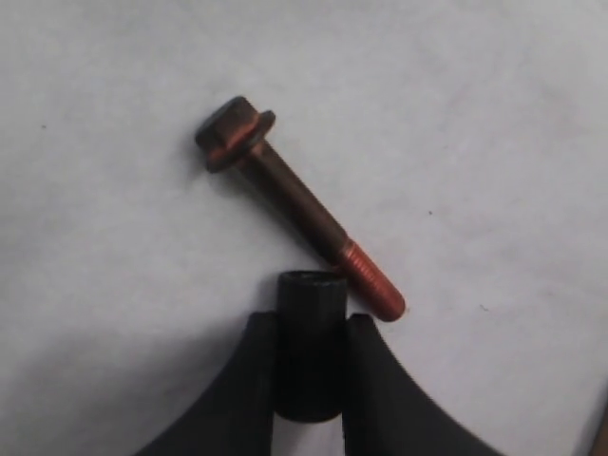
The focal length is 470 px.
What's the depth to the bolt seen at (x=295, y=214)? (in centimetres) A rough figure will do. About 12 centimetres.
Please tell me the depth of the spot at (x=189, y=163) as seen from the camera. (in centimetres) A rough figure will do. About 11 centimetres.
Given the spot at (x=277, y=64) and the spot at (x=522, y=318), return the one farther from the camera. The spot at (x=522, y=318).
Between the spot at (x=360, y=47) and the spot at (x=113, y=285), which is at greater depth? The spot at (x=360, y=47).
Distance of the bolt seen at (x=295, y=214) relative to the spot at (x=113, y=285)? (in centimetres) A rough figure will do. About 5 centimetres.
